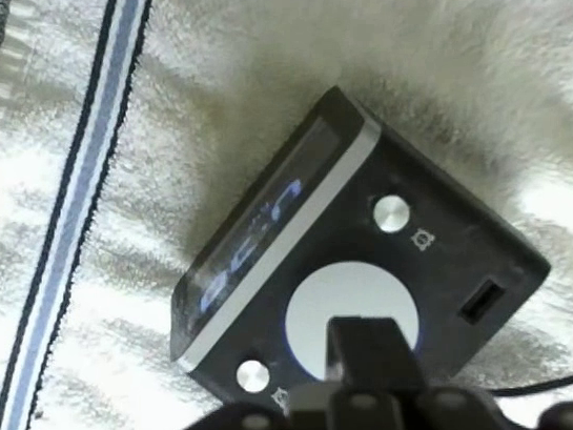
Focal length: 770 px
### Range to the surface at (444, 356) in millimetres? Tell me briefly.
Depth: 230 mm.

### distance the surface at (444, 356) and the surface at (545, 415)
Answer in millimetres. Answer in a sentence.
The distance is about 105 mm.

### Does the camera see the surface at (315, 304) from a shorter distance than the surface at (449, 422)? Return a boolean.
False

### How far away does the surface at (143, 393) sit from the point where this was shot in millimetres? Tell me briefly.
307 mm, roughly.

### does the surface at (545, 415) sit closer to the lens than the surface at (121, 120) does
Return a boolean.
True

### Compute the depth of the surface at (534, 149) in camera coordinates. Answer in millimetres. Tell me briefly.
278 mm or so.

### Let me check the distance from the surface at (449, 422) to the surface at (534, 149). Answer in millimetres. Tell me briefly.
Straight line: 176 mm.

